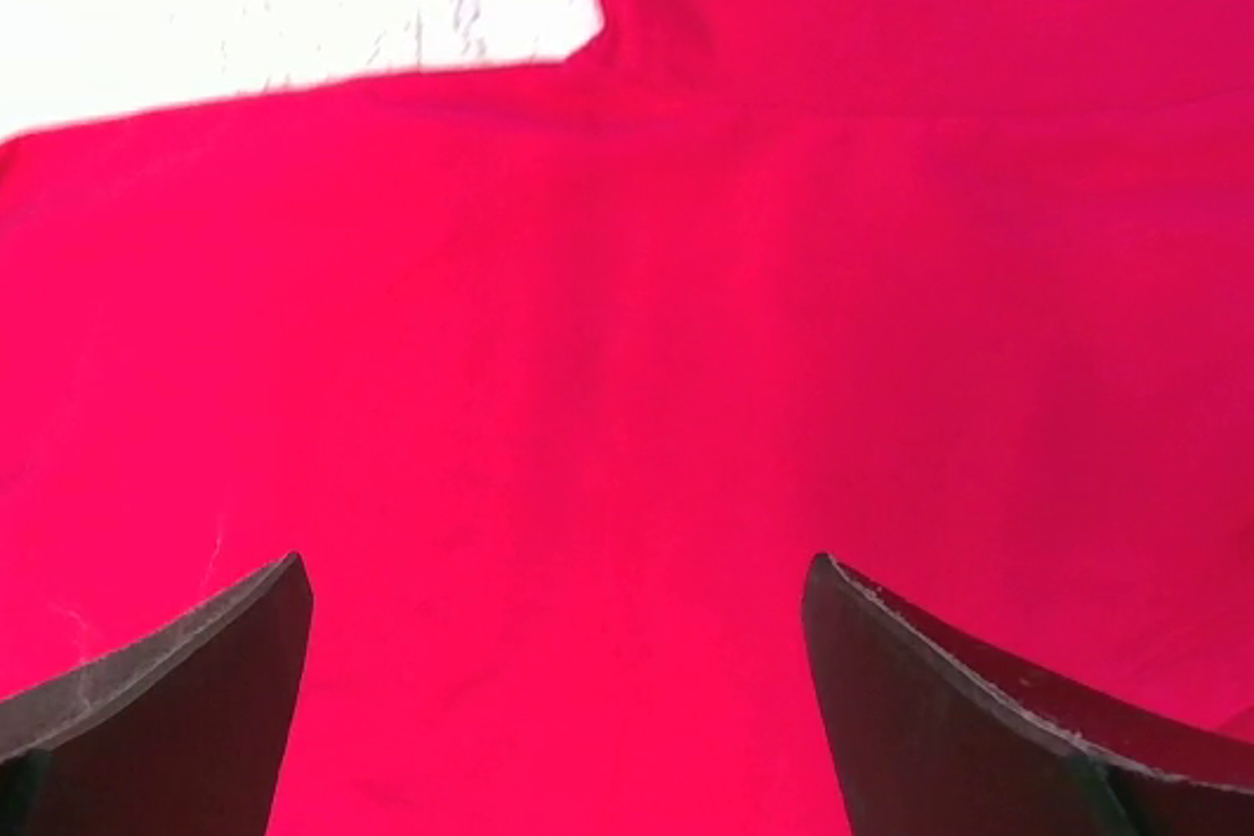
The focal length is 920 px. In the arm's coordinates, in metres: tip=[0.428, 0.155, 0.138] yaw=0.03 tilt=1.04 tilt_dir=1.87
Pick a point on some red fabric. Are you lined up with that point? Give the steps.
Red fabric: pixel (903, 253)
Spot straight below the gripper: (733, 573)
Error right in the image ≈ 0.050 m
Error up in the image ≈ 0.084 m
Image right, in the arm's axes = (cos(yaw), sin(yaw)) = (cos(0.03), sin(0.03)) = (1.000, 0.030)
Image up, in the arm's axes = (-sin(yaw), cos(yaw)) = (-0.030, 1.000)
Move = error right · image right + error up · image up = 0.050 · (1.000, 0.030) + 0.084 · (-0.030, 1.000) = (0.047, 0.086) m
Target = tip + move = (0.428, 0.155) + (0.047, 0.086) = (0.475, 0.241) m
Length of the move = √(0.047² + 0.086²) = 0.098 m
Lined up (within 0.02 m)? 0.098 ≥ 0.02, so no
